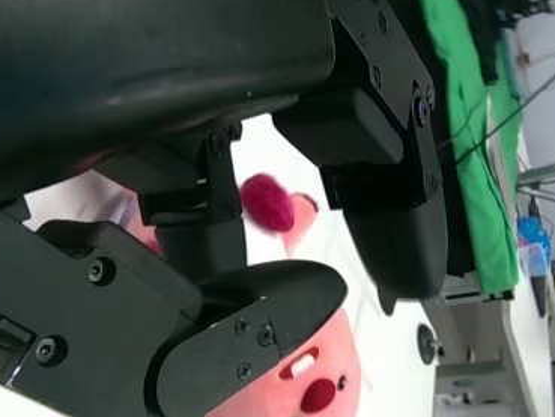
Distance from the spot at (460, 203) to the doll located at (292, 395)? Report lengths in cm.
77.3
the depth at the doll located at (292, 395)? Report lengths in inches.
12.6
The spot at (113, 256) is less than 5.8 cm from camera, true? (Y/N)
N.
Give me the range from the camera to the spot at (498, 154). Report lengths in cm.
113.7
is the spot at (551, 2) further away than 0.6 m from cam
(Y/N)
Y.
